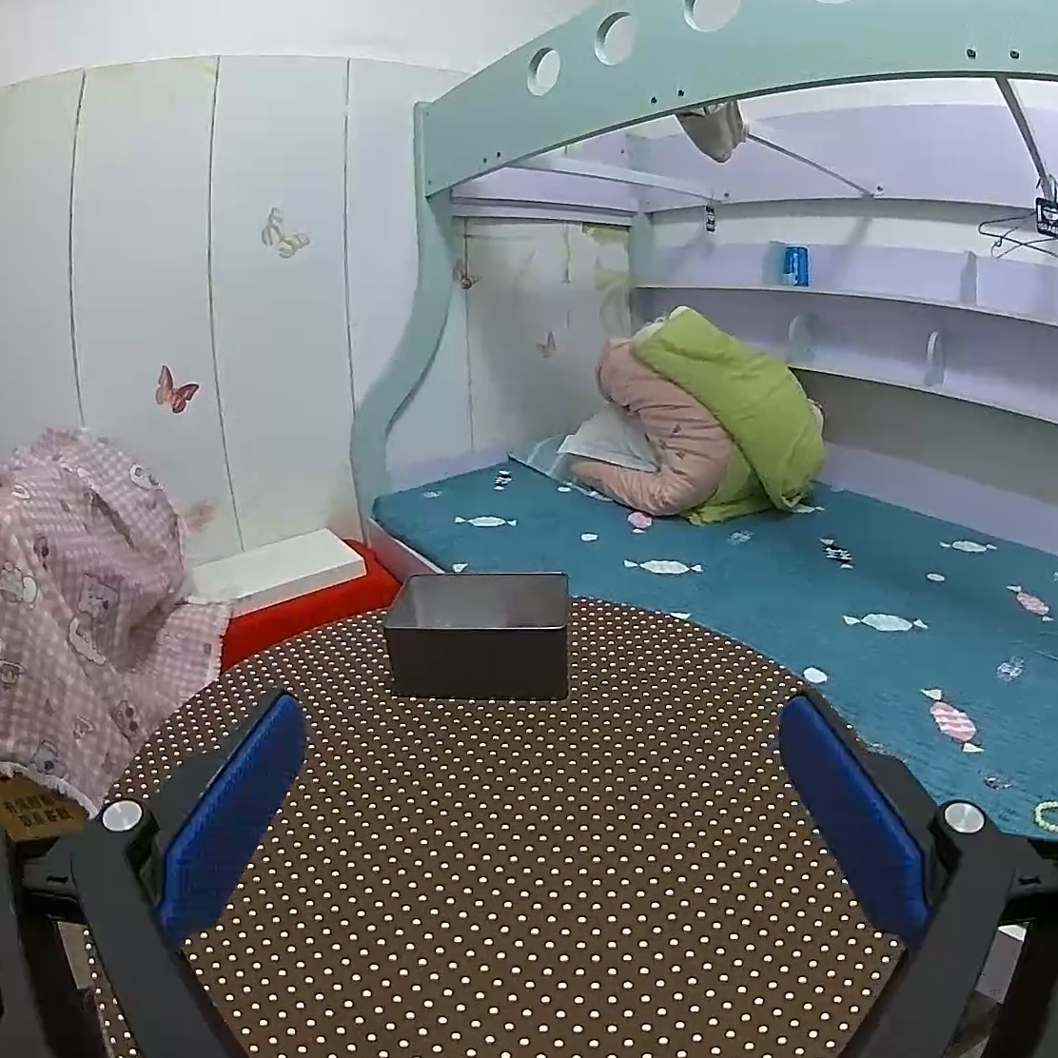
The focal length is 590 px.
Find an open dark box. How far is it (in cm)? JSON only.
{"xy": [479, 638], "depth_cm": 43.8}
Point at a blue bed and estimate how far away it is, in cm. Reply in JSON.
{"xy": [875, 577], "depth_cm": 117.2}
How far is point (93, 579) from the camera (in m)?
0.81
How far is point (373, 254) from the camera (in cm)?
153.4
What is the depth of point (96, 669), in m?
0.72
